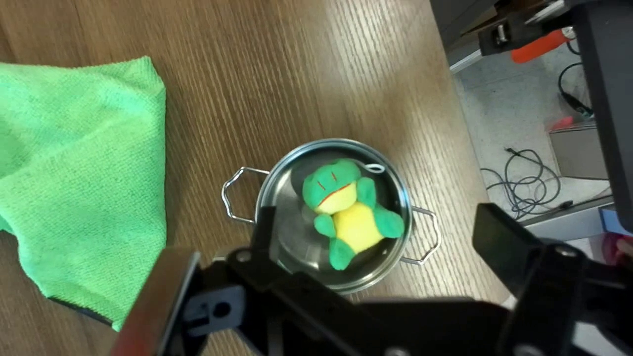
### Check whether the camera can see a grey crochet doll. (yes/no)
no

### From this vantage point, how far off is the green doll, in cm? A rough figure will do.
It's 24 cm away.

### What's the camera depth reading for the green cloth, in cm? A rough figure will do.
Maybe 22 cm.

